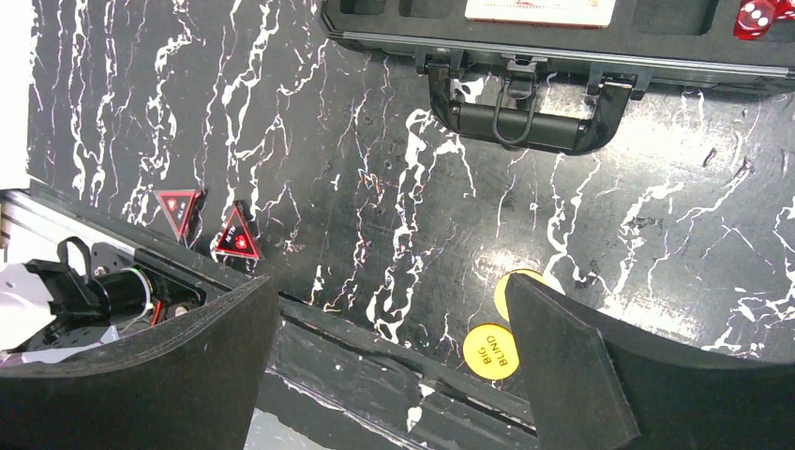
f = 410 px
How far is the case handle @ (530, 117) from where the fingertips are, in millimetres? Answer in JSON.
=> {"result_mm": 203}
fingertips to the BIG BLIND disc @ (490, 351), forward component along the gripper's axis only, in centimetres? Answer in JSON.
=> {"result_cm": 6.3}
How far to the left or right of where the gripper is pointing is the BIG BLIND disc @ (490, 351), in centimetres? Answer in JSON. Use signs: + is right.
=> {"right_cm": 8.3}
